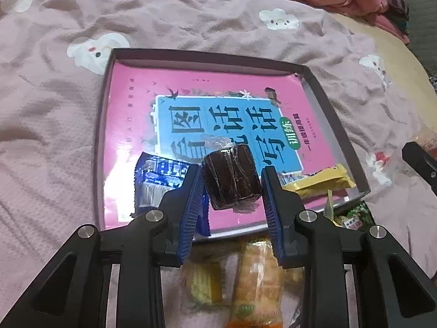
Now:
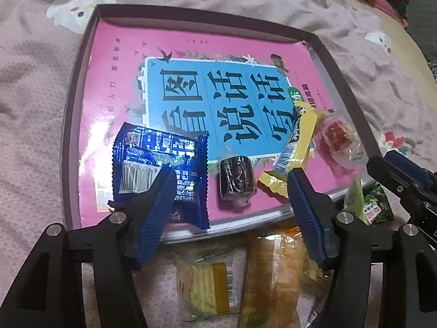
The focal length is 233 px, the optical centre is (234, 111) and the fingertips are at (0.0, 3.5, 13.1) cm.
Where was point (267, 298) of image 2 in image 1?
[253, 292]
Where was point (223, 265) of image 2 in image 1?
[218, 264]
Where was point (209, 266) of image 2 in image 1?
[206, 264]
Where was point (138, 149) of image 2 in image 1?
[154, 173]
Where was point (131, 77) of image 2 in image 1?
[144, 113]
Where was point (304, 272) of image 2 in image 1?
[285, 272]
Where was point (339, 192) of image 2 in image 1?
[324, 207]
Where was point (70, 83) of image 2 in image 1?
[94, 117]
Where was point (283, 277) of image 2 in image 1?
[267, 276]
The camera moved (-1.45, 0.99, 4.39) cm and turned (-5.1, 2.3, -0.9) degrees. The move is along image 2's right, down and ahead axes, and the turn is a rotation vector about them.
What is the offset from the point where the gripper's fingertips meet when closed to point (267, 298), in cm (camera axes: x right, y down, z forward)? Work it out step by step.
Same point in image 1: (253, 292)
Lens distortion: large, but it mostly cancels out here
Corrected for the turn = (253, 292) rotated by (5.1, -2.3, 0.9) degrees = (240, 261)
Shift in y = 261 − 298 = -37 px
Pixels from centre = 261 − 111 = 150 px
Depth = (focal length × move down − pixels from centre × move ahead) / shift = (233 × 0.99 − 150 × 4.39) / (-37) = (230.67 − 658.5) / (-37) = -427.83 / (-37) = 11.6 cm
Right of the camera ≈ 2.2 cm
Down from the camera ≈ 12.3 cm
From the fingertips = (right, down, depth) − fingertips = (2.2, 12.3, 11.6) − (0.0, 3.5, 13.1) = (2.2, 8.8, -1.5) cm
Would the fingertips close on that exact spot? no
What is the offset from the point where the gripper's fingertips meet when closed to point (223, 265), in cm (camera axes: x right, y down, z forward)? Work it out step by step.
Same point in image 1: (218, 264)
Lens distortion: too large to triangulate
Estimated depth ≈ 12.7 cm
Right of the camera ≈ -0.7 cm
Down from the camera ≈ 10.0 cm
From the fingertips = (right, down, depth) − fingertips = (-0.7, 10.0, 12.7) − (0.0, 3.5, 13.1) = (-0.7, 6.5, -0.4) cm
Would the fingertips close on that exact spot? no
